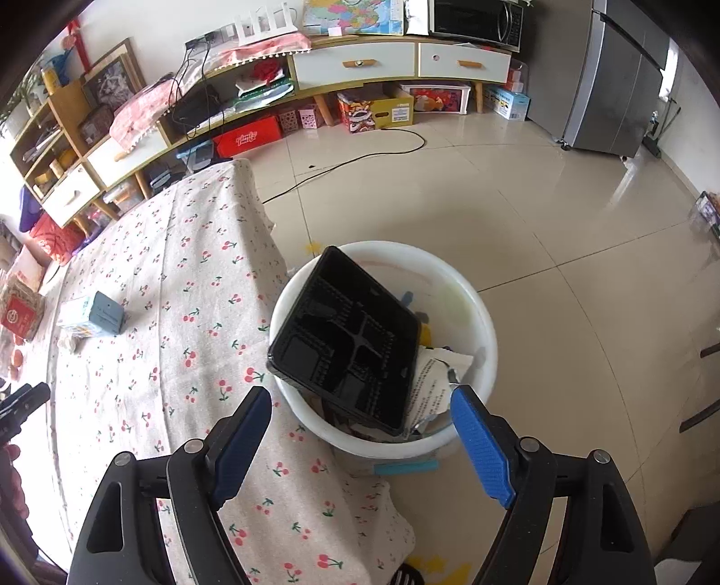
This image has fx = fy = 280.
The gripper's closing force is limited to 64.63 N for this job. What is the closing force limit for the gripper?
64.63 N
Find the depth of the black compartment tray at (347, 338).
Its depth is about 7.9 inches.
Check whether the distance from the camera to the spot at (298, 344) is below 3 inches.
No
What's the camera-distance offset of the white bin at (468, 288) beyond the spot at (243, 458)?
About 6.5 inches further away.
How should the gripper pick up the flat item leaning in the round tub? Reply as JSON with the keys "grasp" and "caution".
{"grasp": "pinch the raised upper edge with one finger on each side", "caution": "lift slowly so the other things in the tub are not pulled out"}
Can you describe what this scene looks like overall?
It is a view of a room with a shiny tiled floor, seen past two gripper fingers. A round tub holding several items stands beside a table covered with a cherry-patterned cloth. Low cabinets with drawers, a microwave and a fridge are along the back.
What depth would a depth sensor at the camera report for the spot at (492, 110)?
The depth is 40.8 inches.
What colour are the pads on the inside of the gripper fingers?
Blue
